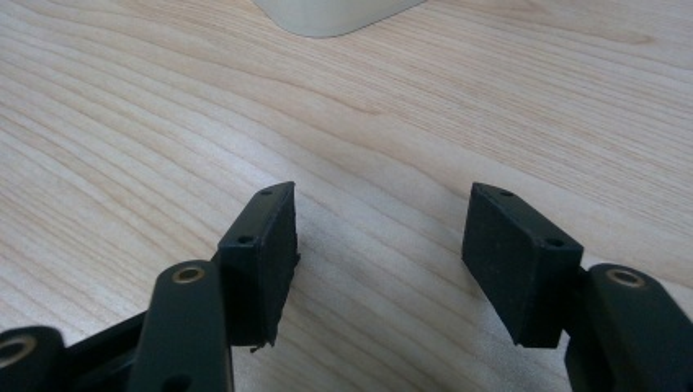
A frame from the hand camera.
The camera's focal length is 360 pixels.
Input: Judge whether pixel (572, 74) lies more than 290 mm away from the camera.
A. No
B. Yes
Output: A
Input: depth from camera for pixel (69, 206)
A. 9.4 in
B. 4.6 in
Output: B
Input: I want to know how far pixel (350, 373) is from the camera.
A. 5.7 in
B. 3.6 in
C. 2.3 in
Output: B
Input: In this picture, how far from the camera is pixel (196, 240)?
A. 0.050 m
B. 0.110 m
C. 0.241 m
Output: B
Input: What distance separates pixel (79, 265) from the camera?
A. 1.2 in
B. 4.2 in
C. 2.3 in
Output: B
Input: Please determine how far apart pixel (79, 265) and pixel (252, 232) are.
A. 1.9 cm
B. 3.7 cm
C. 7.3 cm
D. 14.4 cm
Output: C
